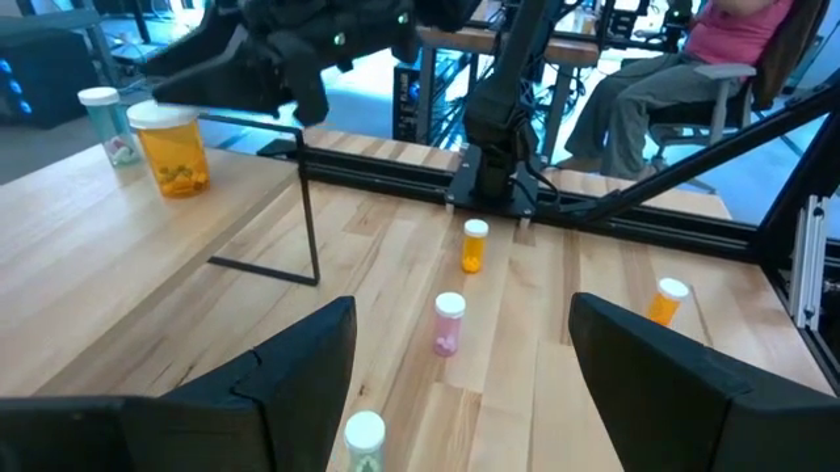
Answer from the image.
Q1. With two side-by-side cameras at this spot, which would have the bigger pixel offset between views: the white cap at [152, 116] or the orange white-capped bottle at [477, 228]?
A1. the white cap

Q2. Looking from the camera, where would a wedge on the white cap at [152, 116] stop it from drifting sideways into the pink bottle at [450, 303], right or left?
A2. right

Q3. If the orange white-capped bottle at [477, 228] is tapped gently on its right side as the camera sees it, so it shifts a bit, are the white cap at [152, 116] and the orange white-capped bottle at [477, 228] closer together or further apart afterwards?
A3. closer together

Q4. To crop the pink bottle at [450, 303] out of the photo while keeping the white cap at [152, 116], which edge should you trim from: top or bottom?
A4. bottom

